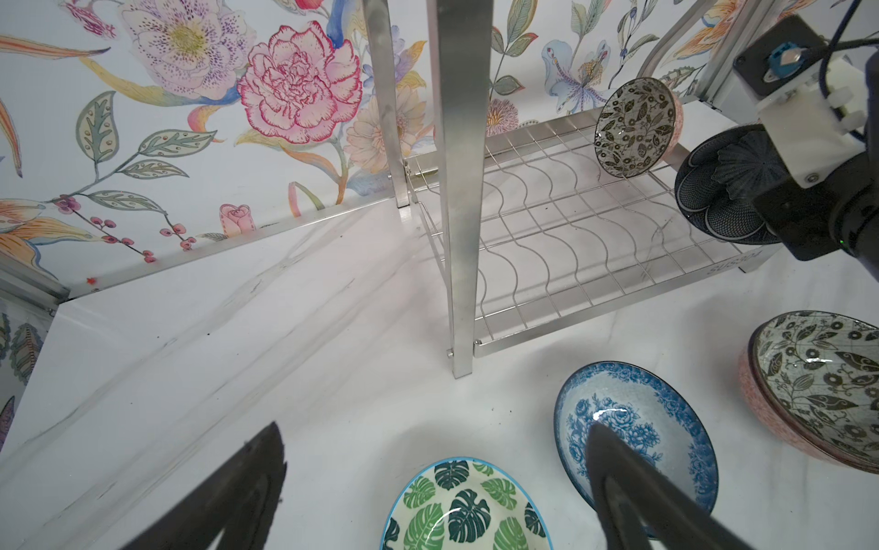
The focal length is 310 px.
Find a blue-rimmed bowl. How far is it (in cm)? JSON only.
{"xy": [462, 501], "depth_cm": 26.7}
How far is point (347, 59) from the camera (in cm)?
40.0
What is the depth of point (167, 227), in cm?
46.1
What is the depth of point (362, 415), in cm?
32.3
